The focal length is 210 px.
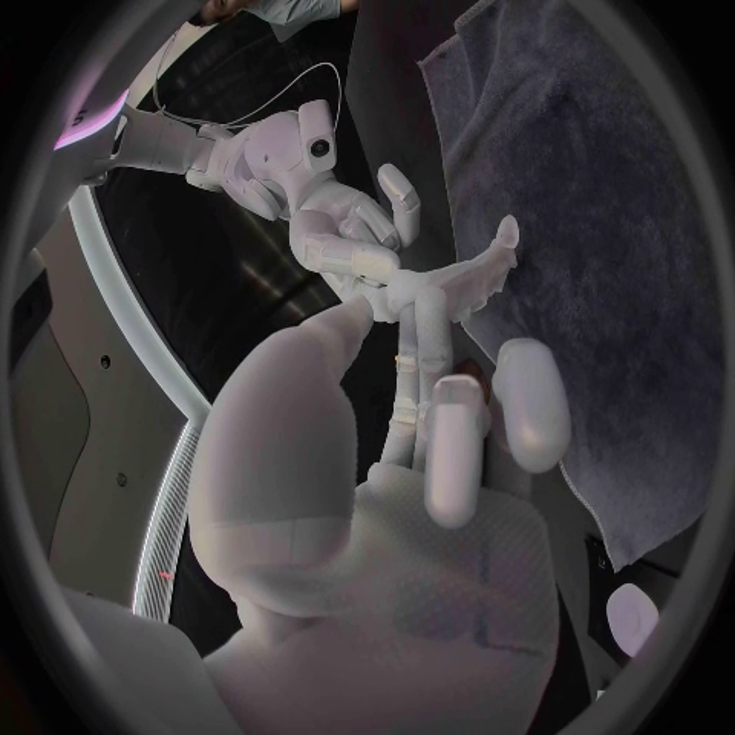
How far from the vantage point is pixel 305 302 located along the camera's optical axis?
3.529 feet

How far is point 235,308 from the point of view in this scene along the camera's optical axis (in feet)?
3.295

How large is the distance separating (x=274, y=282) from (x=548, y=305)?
3.624ft

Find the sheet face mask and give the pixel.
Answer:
(476,279)

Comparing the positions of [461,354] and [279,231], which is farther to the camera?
[279,231]

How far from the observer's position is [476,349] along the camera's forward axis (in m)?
0.290

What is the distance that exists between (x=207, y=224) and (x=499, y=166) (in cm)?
115.5

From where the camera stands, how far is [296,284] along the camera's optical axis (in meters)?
1.010

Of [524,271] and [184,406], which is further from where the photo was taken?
[184,406]

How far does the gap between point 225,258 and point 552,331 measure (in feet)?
3.950

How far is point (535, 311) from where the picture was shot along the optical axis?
0.464 ft

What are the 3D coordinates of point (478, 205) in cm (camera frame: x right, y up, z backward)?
(10.7, 12.8, -16.3)

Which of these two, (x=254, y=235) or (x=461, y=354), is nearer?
(x=461, y=354)

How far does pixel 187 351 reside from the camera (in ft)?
3.578

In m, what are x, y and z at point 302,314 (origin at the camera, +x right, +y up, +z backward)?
(-0.372, 0.242, -1.106)

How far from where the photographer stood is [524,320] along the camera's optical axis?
16.0 centimetres

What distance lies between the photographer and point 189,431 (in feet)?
3.483

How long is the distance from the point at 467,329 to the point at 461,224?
0.129 metres
